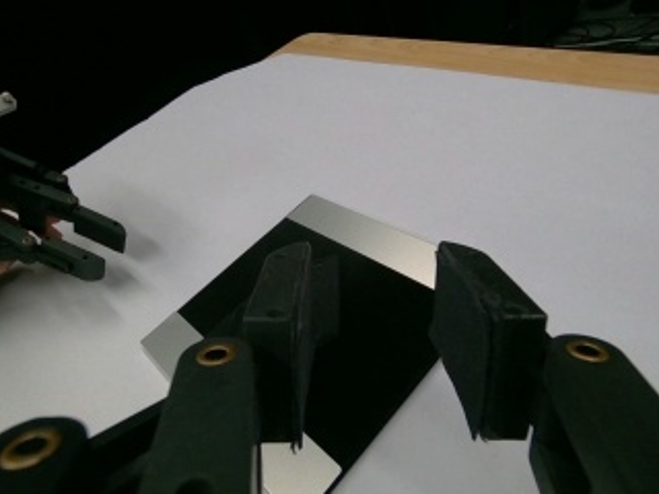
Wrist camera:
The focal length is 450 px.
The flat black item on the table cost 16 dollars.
How far back from the lens is point x=388, y=293 in millimeters? A rough figure will do. Answer in JSON. Answer: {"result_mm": 259}
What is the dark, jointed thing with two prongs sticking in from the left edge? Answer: It looks like another robot gripper.
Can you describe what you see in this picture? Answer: My dark gripper fingers are over a flat black panel with silver ends on a white-covered table, and another dark gripper is at the left.
Relative to the camera, is the plate at x=367, y=340 farther off than point x=42, y=250? Answer in JSON. Answer: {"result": false}
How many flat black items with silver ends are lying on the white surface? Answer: Just one
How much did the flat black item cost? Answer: 16 dollars
Length of the straight line joining point x=388, y=293 and the plate at x=367, y=340 in millimeters? A rough figure will do. Answer in JSON. Answer: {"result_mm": 33}
